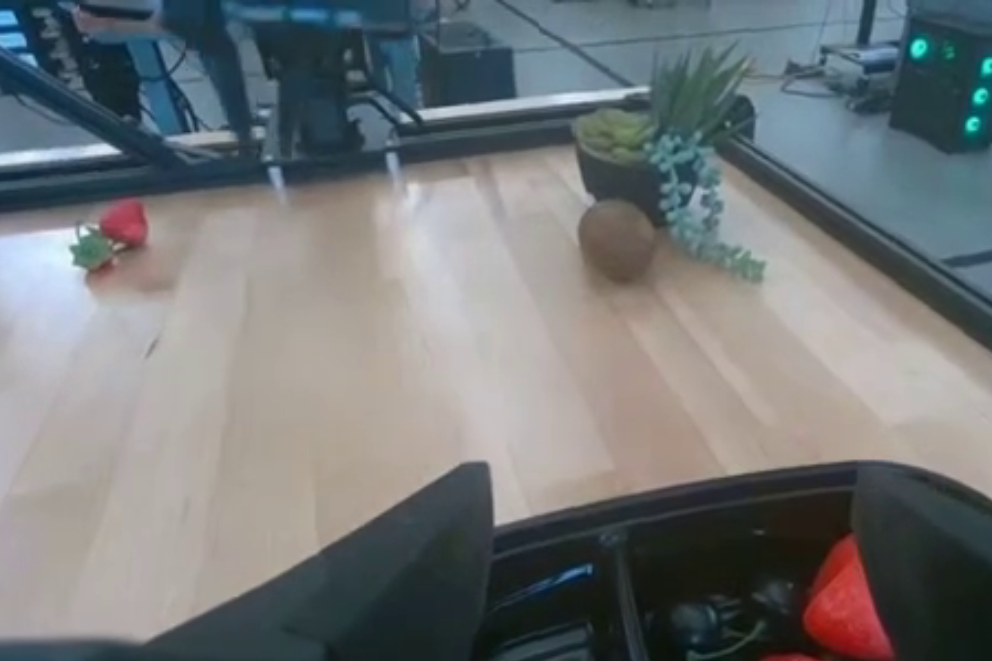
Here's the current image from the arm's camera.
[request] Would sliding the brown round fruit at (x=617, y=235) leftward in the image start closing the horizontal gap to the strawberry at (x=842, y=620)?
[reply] no
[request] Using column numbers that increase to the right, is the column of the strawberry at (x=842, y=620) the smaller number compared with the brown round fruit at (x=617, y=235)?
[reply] no
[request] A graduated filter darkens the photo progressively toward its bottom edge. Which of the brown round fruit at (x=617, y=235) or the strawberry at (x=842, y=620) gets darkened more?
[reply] the strawberry
